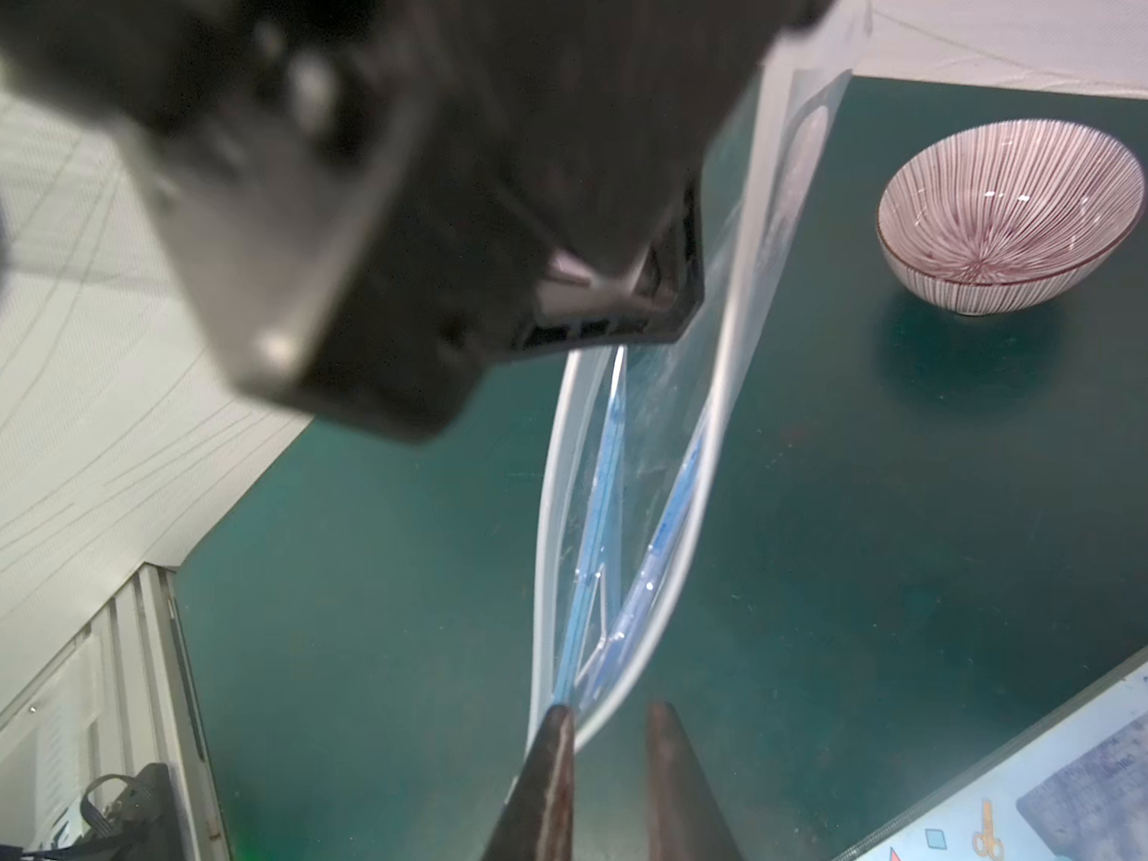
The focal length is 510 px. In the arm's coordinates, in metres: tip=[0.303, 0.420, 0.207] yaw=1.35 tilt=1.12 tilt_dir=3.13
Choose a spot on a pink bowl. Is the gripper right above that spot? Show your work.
Pink bowl: pixel (1008, 209)
Spot straight below the gripper: (761, 793)
Error right in the picture ≈ 0.194 m
Error up in the picture ≈ 0.275 m
Picture right, in the arm's axes = (cos(yaw), sin(yaw)) = (cos(1.35), sin(1.35)) = (0.219, 0.976)
Picture up, in the arm's axes = (-sin(yaw), cos(yaw)) = (-0.976, 0.219)
Move = error right × picture right + error up × picture up = 0.194 × (0.219, 0.976) + 0.275 × (-0.976, 0.219) = (-0.226, 0.250) m
New position = tip + move = (0.303, 0.420) + (-0.226, 0.250) = (0.077, 0.670) m
Distance to move = √((-0.226)² + 0.250²) = 0.337 m
Lined up (within 0.02 m)? 0.337 ≥ 0.02, so no
